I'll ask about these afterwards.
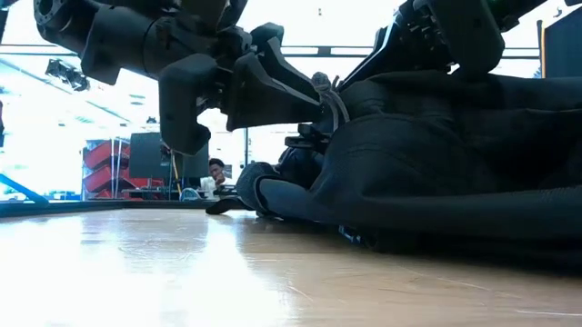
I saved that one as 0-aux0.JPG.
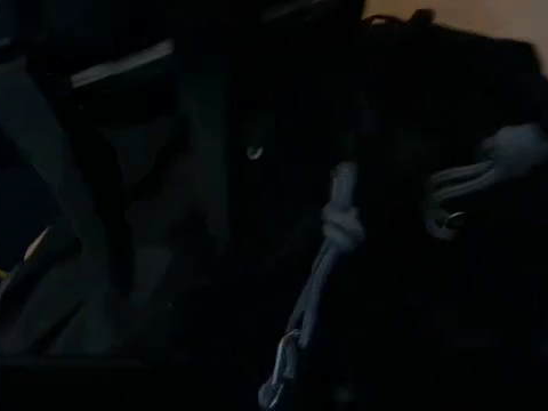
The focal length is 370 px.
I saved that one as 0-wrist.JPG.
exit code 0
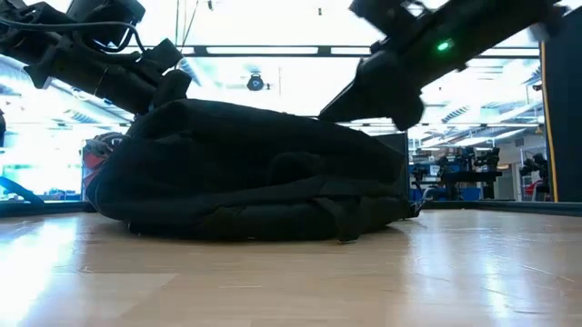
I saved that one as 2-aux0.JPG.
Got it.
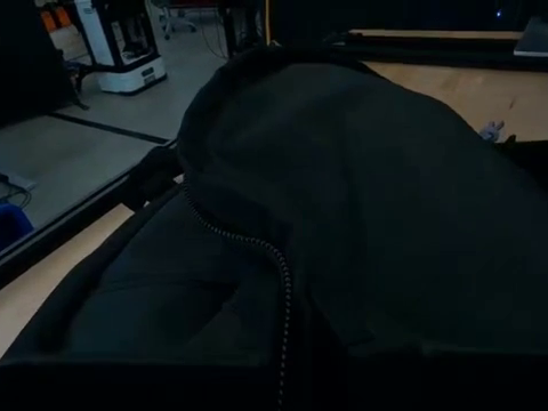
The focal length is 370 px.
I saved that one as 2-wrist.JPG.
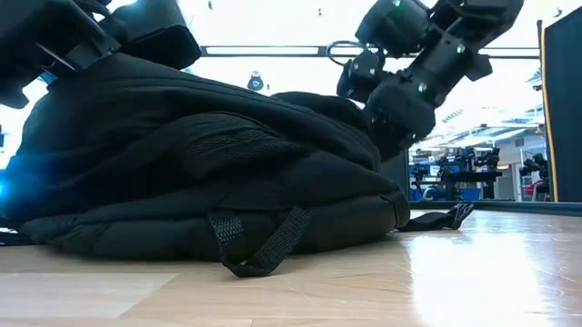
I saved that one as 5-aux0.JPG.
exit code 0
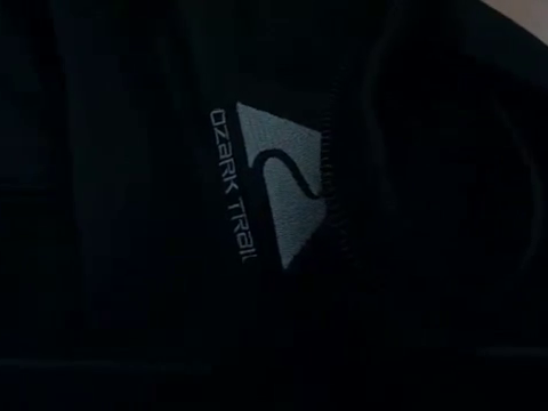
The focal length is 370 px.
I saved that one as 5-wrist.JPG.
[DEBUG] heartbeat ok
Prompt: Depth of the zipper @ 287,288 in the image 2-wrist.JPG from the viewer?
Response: 8.5cm

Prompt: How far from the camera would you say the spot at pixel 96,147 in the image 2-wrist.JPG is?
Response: 268.0cm

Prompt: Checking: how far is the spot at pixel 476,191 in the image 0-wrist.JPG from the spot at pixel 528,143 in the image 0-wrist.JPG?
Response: 2.2cm

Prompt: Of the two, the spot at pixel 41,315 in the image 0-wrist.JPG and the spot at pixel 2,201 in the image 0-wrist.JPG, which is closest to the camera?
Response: the spot at pixel 41,315 in the image 0-wrist.JPG

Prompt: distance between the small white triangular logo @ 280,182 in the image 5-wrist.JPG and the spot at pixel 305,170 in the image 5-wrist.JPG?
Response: 1.2cm

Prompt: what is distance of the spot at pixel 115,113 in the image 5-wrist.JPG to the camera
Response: 16.1cm

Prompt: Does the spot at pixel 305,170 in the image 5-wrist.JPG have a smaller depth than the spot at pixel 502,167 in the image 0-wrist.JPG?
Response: no

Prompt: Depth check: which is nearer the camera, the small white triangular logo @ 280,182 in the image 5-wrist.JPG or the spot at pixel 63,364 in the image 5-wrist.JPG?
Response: the spot at pixel 63,364 in the image 5-wrist.JPG

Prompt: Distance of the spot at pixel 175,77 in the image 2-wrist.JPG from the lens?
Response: 380.6cm

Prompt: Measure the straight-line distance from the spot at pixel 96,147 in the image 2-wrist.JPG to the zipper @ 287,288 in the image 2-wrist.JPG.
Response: 295.8cm

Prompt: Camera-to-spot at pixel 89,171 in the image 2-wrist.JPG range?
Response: 240.5cm

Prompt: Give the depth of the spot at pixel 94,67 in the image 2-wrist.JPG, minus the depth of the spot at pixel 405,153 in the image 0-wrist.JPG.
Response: 331.0cm

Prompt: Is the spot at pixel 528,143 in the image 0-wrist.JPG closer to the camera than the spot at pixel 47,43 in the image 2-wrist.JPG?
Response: yes

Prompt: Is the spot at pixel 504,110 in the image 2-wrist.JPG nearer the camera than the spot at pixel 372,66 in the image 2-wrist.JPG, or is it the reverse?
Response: the spot at pixel 504,110 in the image 2-wrist.JPG

